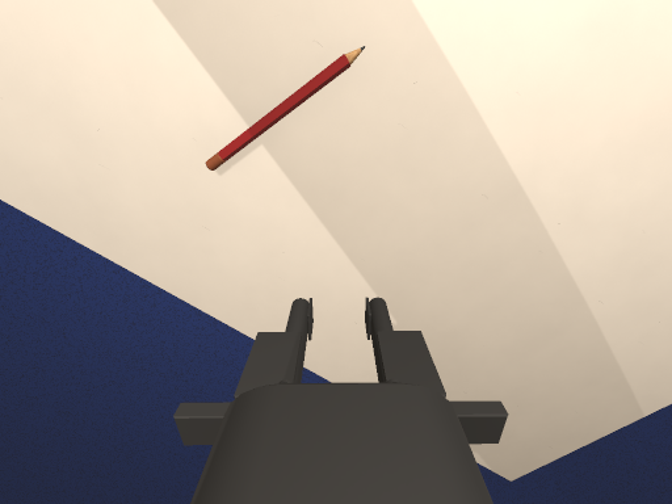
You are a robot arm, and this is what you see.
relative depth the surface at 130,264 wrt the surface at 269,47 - 8.0 cm
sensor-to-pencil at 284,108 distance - 20.3 cm
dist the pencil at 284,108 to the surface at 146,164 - 12.2 cm
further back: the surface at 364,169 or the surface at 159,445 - the surface at 159,445
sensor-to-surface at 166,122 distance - 21.7 cm
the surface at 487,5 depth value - 18.1 cm
